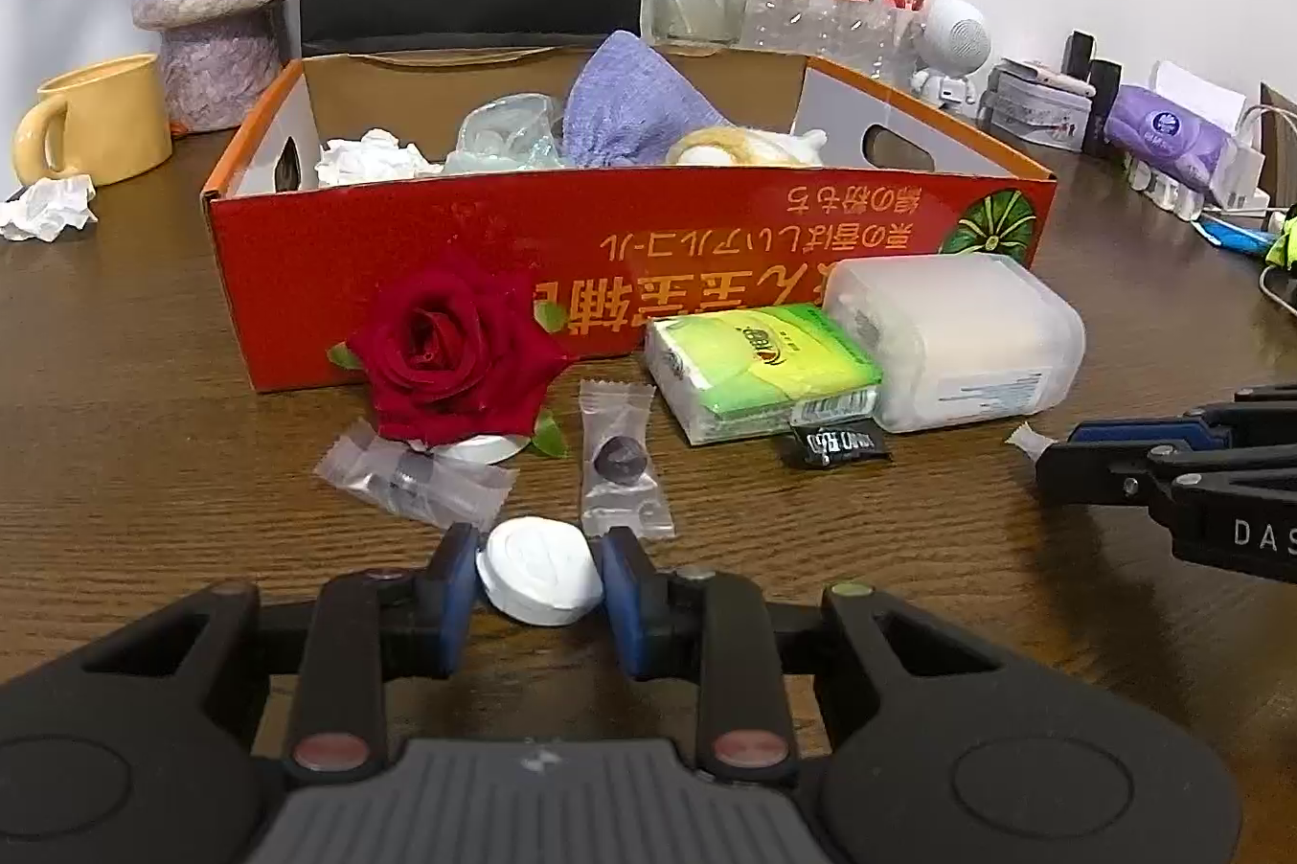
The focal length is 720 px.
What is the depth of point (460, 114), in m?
0.405
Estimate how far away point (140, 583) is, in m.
0.162
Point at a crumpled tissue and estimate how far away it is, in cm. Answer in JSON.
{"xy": [21, 215], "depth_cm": 34.4}
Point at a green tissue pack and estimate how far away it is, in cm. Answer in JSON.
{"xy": [759, 363], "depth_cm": 21.4}
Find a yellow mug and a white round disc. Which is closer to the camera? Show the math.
Yellow mug: pixel (98, 128), depth ≈ 39.6 cm
White round disc: pixel (540, 564), depth ≈ 15.9 cm
Compare the depths: 15.9 < 39.6
Closer: white round disc
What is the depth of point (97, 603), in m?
0.155
